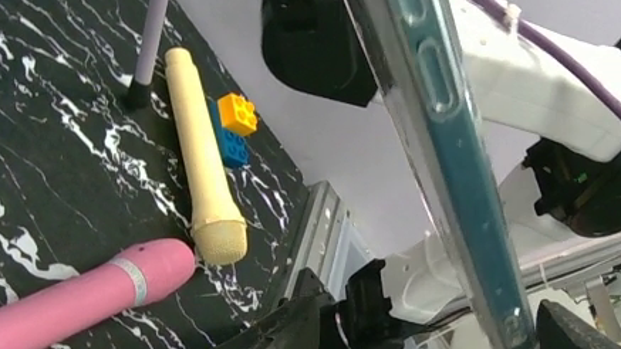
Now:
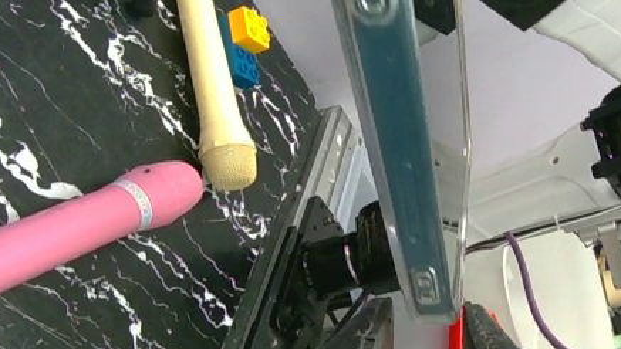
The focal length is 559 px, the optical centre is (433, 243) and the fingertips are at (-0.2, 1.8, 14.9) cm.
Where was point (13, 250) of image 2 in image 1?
[12, 329]
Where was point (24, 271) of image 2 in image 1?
out of view
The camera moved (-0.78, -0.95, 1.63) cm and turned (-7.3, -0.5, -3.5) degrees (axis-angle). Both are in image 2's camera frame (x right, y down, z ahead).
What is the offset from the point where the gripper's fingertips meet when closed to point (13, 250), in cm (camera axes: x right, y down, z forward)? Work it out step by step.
Same point in image 1: (12, 329)
Lens distortion: small
With the camera's turn undone = (12, 329) rotated by (7.3, 0.5, 3.5) degrees = (21, 232)
Shift in y = 232 − 250 = -18 px
Pixels from centre = 232 − 243 = -11 px
Depth = (focal length × move down − pixels from centre × move ahead) ÷ shift = (559 × (-0.95) − (-11) × 1.63) ÷ (-18) = (-531.05 − (-17.93)) ÷ (-18) = -513.12 ÷ (-18) = 28.5 cm
Right of the camera ≈ -21.7 cm
Down from the camera ≈ 0.4 cm
Offset = (right, down, depth) − fingertips = (-21.7, 0.4, 28.5) − (-0.2, 1.8, 14.9) = (-21.5, -1.4, 13.6) cm
Is that point where the fingertips would close? no
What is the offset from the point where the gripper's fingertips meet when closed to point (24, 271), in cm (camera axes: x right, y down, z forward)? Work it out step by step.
Same point in image 1: out of view, so can't triangulate
Depth ≈ 30.2 cm
Right of the camera ≈ -22.4 cm
Down from the camera ≈ 1.6 cm
Offset = (right, down, depth) − fingertips = (-22.4, 1.6, 30.2) − (-0.2, 1.8, 14.9) = (-22.2, -0.2, 15.3) cm
Is that point where the fingertips would close? no
